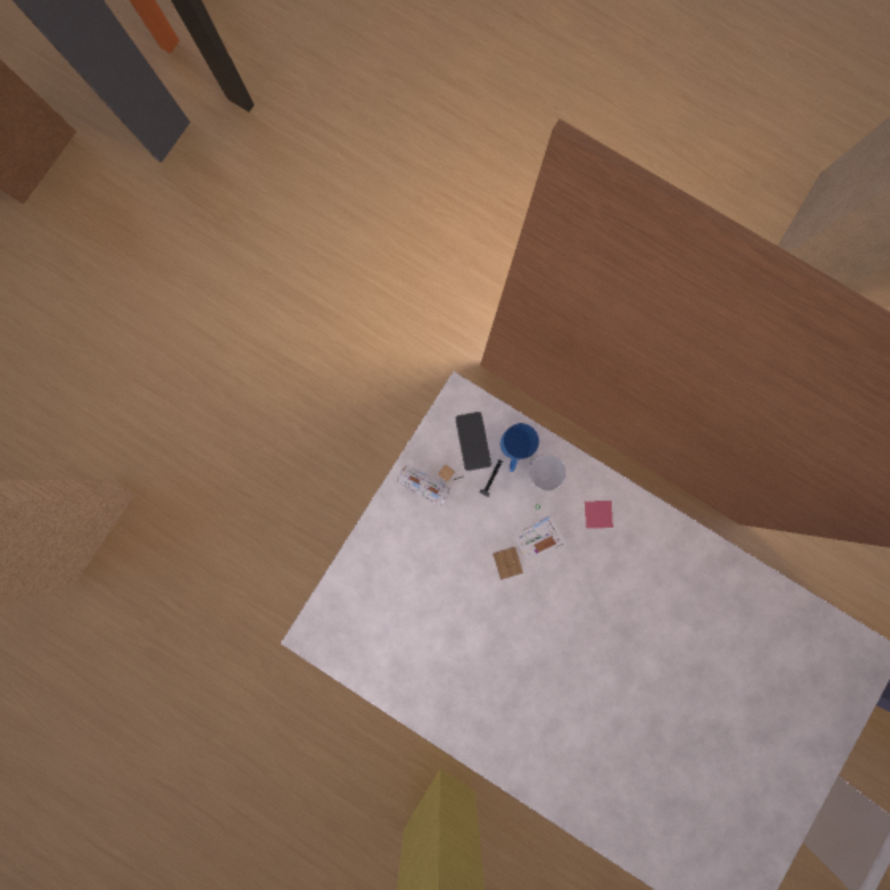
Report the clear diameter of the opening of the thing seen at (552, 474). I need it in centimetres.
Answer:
8.8 cm
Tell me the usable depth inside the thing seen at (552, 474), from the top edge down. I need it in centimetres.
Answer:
4.5 cm
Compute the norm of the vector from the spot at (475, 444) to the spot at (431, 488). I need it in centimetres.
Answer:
16.8 cm
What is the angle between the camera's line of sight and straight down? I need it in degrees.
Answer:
4 deg
